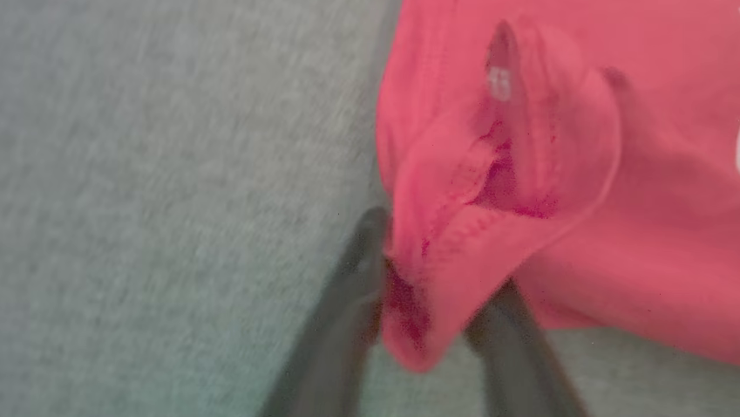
**Question:** 8 inches — is the spot at (59, 263) closer than that to the camera?
**Answer:** yep

**Question:** 7 inches — is the spot at (173, 42) closer than that to the camera?
**Answer:** yep

**Question:** 7 inches — is the spot at (66, 177) closer than that to the camera?
**Answer:** yep

**Question:** 10 inches — is the spot at (200, 325) closer than that to the camera?
**Answer:** yep

